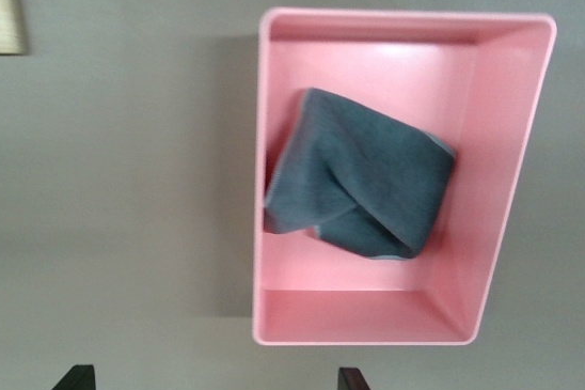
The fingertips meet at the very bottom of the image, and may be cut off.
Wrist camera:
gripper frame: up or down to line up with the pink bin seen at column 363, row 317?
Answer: down
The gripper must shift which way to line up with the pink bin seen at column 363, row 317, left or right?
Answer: right
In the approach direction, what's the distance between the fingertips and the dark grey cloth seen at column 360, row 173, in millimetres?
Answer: 299
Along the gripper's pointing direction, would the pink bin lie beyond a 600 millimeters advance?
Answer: no
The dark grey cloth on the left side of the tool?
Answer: no
